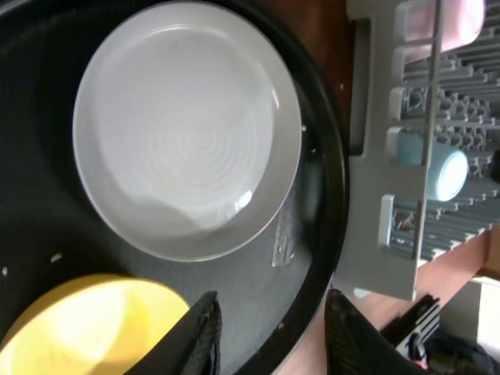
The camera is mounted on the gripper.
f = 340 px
Could you work out how far sideways the hand has to go to line up with the round black tray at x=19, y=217? Round it.

15 cm to the left.

how far ahead along the gripper direction is the round black tray
Round it.

~10 cm.

